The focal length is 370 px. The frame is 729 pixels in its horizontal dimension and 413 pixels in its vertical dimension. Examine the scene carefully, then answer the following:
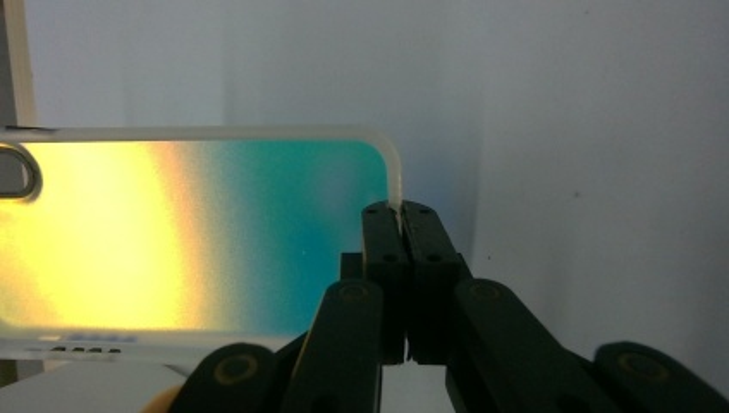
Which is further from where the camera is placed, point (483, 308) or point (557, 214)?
point (557, 214)

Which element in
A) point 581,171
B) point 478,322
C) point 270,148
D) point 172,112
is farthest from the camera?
point 172,112

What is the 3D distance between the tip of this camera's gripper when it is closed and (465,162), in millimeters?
41

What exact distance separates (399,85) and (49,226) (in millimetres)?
124

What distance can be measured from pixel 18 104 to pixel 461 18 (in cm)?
36.5

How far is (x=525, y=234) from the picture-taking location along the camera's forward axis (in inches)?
4.98

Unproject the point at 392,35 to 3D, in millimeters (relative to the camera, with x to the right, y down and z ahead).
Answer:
(11, -66, 143)

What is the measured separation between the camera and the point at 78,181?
10.2 centimetres

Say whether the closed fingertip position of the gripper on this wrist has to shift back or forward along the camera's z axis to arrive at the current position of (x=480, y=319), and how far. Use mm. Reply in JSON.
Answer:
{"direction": "back", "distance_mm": 52}

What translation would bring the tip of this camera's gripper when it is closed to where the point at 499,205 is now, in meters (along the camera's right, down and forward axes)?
(0.038, -0.008, 0.016)

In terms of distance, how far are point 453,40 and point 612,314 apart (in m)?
0.105

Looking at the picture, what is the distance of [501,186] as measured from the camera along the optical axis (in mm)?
129

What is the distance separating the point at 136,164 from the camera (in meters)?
0.099

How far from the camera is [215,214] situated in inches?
3.95

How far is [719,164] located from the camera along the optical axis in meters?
0.101

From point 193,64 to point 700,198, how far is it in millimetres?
222

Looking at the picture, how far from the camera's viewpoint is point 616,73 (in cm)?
11.0

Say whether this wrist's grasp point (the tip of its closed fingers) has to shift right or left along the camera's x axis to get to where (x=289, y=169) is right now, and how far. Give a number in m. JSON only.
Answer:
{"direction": "left", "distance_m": 0.028}

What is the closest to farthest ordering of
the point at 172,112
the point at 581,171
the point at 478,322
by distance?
the point at 478,322 < the point at 581,171 < the point at 172,112

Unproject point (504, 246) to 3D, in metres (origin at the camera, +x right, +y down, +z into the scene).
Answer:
(0.049, 0.014, 0.130)

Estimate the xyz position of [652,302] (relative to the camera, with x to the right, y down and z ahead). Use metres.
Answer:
(0.087, 0.028, 0.111)

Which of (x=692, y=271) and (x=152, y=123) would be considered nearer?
(x=692, y=271)

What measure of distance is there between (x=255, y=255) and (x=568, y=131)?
0.338 feet

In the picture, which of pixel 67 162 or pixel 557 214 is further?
pixel 557 214

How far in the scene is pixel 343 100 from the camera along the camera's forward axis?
15.6cm

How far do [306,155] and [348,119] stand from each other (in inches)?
2.61

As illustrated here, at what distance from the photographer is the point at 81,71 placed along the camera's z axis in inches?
10.00
